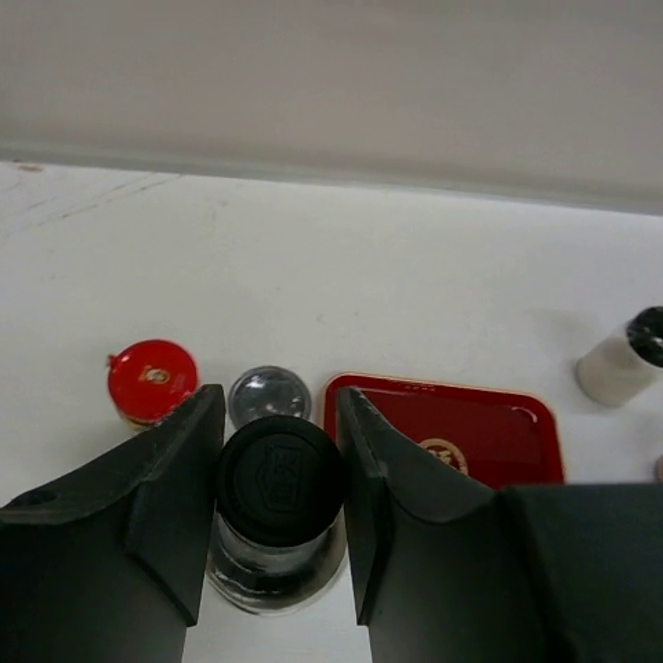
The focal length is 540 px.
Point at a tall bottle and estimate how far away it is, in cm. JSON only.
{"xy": [658, 339], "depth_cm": 49.0}
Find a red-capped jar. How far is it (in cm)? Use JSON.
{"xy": [151, 379], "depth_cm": 39.3}
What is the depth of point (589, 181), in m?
0.733
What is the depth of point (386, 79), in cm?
61.4
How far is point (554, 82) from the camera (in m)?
0.604
